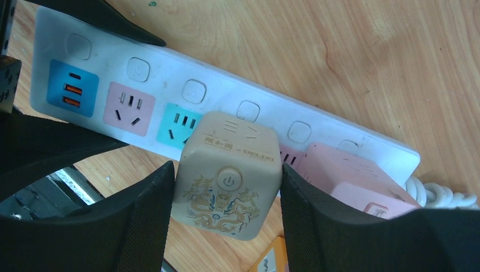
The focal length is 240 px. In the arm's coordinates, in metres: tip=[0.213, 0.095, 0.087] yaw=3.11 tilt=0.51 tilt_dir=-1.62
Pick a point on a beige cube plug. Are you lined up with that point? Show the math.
Beige cube plug: pixel (228, 175)
Spot straight below the gripper: (228, 166)
Error right in the picture ≈ 0.002 m
Error up in the picture ≈ 0.007 m (measured in the arm's xy plane; from this camera angle, the point appears below the landing spot)
Picture right, in the arm's axes = (cos(yaw), sin(yaw)) = (cos(3.11), sin(3.11)) = (-1.000, 0.032)
Picture up, in the arm's axes = (-sin(yaw), cos(yaw)) = (-0.032, -1.000)
Move = error right × picture right + error up × picture up = 0.002 × (-1.000, 0.032) + 0.007 × (-0.032, -1.000) = (-0.002, -0.007) m
Target = tip + move = (0.213, 0.095) + (-0.002, -0.007) = (0.211, 0.088) m
Distance to move = √((-0.002)² + (-0.007)²) = 0.007 m
Lined up (within 0.02 m)? 0.007 < 0.02, so yes
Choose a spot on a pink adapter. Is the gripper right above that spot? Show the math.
Pink adapter: pixel (347, 175)
Spot straight below the gripper: (228, 166)
Error right in the picture ≈ 0.068 m
Error up in the picture ≈ 0.001 m
Picture right, in the arm's axes = (cos(yaw), sin(yaw)) = (cos(3.11), sin(3.11)) = (-1.000, 0.032)
Picture up, in the arm's axes = (-sin(yaw), cos(yaw)) = (-0.032, -1.000)
Move = error right × picture right + error up × picture up = 0.068 × (-1.000, 0.032) + 0.001 × (-0.032, -1.000) = (-0.068, 0.001) m
Target = tip + move = (0.213, 0.095) + (-0.068, 0.001) = (0.145, 0.096) m
Distance to move = √((-0.068)² + 0.001²) = 0.068 m
Lined up (within 0.02 m)? 0.068 ≥ 0.02, so no
